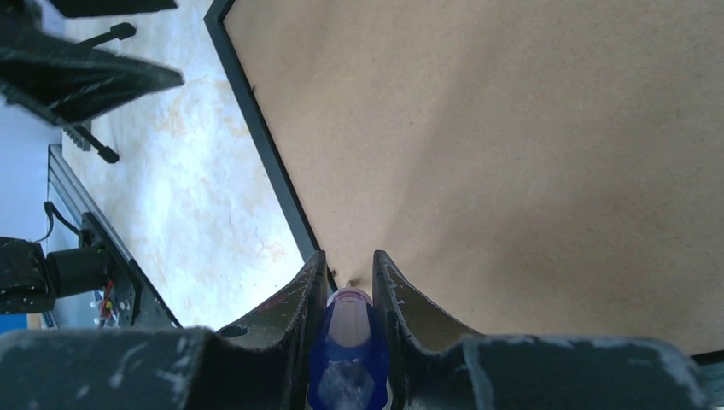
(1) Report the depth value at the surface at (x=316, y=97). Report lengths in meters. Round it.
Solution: 0.24
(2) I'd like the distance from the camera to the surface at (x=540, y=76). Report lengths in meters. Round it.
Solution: 0.16
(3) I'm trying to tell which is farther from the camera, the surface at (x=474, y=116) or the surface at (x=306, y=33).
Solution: surface at (x=306, y=33)
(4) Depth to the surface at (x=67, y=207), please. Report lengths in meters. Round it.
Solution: 0.63
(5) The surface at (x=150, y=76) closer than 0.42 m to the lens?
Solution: yes
